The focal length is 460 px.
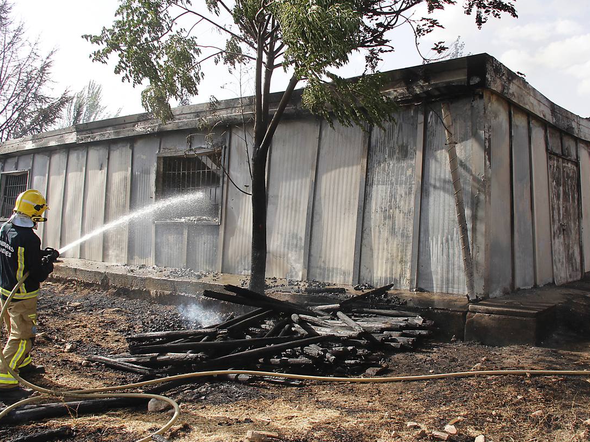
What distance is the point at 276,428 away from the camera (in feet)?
11.1

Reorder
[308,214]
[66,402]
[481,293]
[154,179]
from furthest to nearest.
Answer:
1. [154,179]
2. [308,214]
3. [481,293]
4. [66,402]

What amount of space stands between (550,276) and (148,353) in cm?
662

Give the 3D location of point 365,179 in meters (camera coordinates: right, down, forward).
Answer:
(1.12, -0.65, 7.24)

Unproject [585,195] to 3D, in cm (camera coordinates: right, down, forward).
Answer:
(611, -54, 943)

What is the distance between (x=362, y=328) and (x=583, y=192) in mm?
6963

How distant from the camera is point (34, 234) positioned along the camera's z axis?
16.2 feet

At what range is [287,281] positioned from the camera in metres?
7.92

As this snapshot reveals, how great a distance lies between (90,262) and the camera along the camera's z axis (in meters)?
11.6

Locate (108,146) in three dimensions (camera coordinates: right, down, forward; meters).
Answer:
(-4.58, -1.82, 11.65)

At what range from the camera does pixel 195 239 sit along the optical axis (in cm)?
960

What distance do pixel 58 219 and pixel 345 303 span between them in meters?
9.98

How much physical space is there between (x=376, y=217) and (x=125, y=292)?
5381 mm

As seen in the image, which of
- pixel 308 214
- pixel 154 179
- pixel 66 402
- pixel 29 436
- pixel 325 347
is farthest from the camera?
pixel 154 179

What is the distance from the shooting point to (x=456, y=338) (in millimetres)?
5723

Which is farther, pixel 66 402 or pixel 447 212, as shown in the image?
pixel 447 212

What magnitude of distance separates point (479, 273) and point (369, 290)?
1.59 m

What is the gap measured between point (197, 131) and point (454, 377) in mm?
7180

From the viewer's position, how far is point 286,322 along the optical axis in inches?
221

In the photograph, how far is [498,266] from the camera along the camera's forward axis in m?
6.32

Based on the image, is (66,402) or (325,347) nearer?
(66,402)

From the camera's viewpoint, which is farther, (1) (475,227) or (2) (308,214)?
(2) (308,214)

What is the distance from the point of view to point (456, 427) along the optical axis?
3.25m
